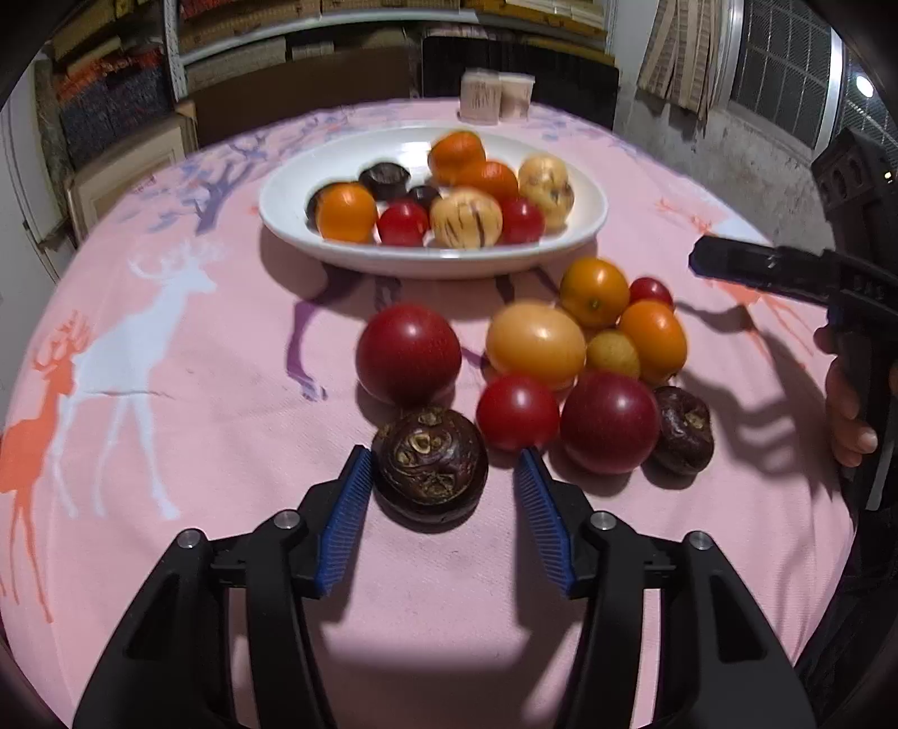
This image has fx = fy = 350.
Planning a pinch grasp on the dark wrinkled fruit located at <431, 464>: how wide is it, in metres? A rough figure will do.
Maybe 0.04 m.

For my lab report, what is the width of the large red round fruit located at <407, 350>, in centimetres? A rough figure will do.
Somewhere near 4 cm.

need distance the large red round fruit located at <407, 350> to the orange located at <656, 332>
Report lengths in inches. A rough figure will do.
I get 4 in.

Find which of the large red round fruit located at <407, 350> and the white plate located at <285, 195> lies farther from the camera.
I think the white plate.

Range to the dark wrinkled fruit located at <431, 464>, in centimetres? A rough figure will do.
That's 11 cm.

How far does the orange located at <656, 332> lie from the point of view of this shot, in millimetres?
136 mm or so.

